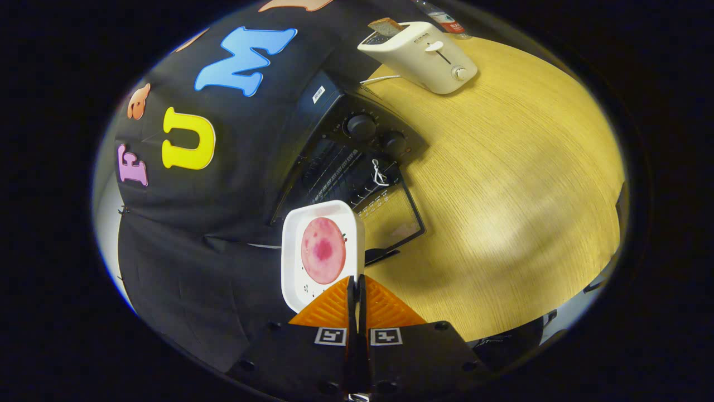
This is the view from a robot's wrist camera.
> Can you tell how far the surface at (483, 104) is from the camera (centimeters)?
I'd say 20.9 cm.
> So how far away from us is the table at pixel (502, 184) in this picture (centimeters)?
The depth is 18.0 cm.
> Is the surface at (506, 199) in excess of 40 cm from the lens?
No.
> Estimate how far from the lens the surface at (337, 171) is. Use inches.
Its depth is about 14.6 in.
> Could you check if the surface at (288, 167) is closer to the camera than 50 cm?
Yes.
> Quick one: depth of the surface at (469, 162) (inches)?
That's 9.0 in.
